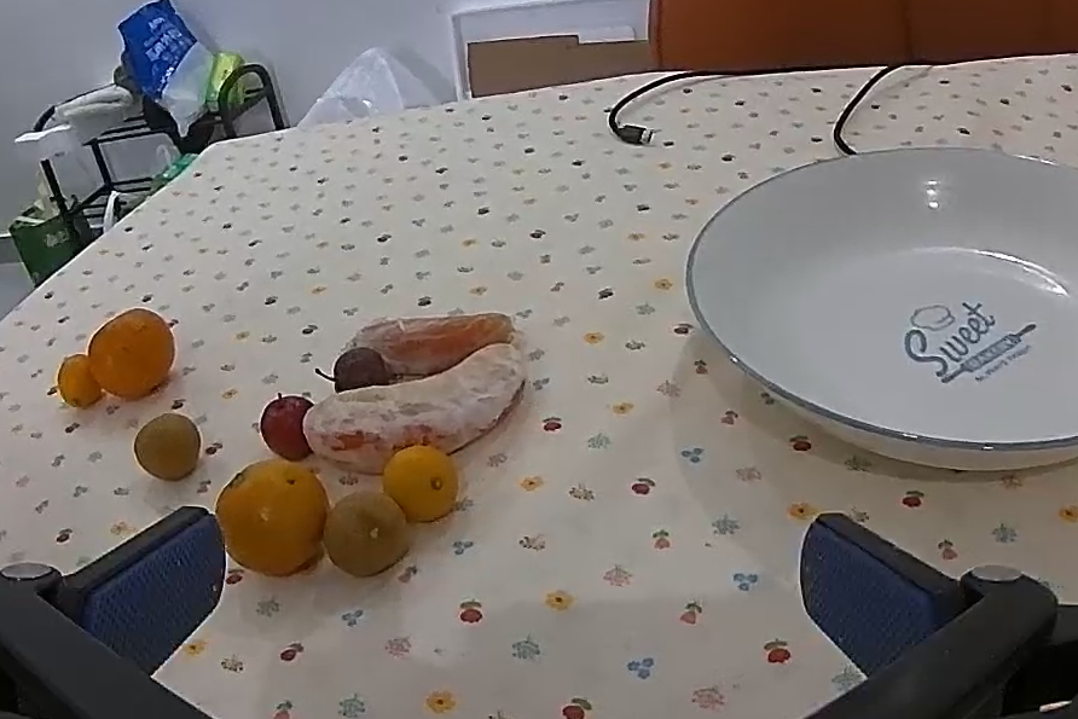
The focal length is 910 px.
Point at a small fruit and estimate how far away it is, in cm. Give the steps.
Pixel: (364, 537)
Opposite edges: (335, 564), (396, 503)
Apparent size = √((396 - 335)² + (564 - 503)²) = 86 px
True size ≈ 2.8 cm
Distance = focal length × true size / apparent size = 910 × 2.8 / 86 = 29.6 cm
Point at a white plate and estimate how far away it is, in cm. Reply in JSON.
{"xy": [955, 307], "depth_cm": 33.4}
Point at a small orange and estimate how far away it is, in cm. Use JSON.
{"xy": [129, 357], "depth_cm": 38.6}
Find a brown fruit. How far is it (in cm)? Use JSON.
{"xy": [169, 444], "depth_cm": 33.6}
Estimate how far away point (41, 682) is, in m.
0.066
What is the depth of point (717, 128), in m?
0.541
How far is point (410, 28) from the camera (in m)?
1.900
